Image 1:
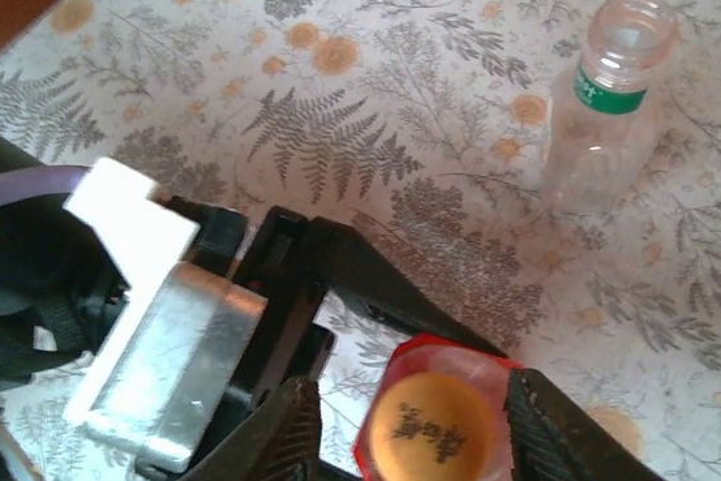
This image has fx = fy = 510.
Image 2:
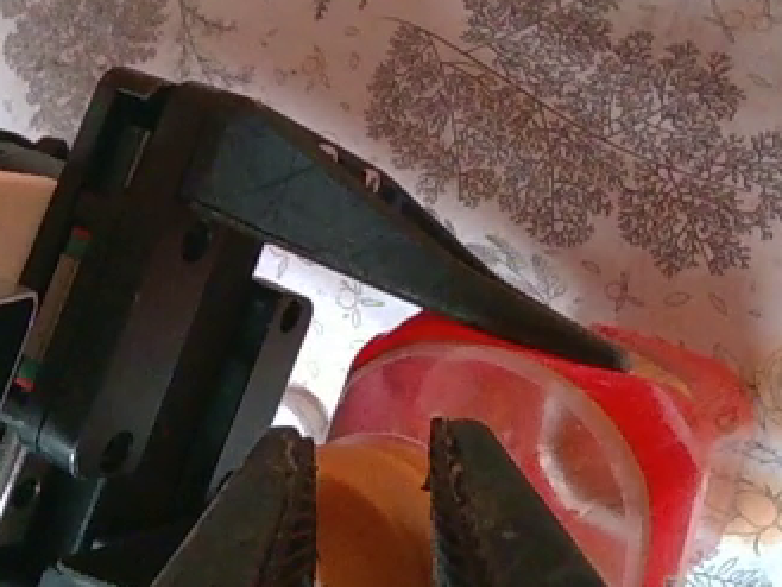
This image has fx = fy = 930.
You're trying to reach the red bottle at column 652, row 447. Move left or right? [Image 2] Right, I think.
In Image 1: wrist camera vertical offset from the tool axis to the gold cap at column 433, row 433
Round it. Nudge it 0.03 m down.
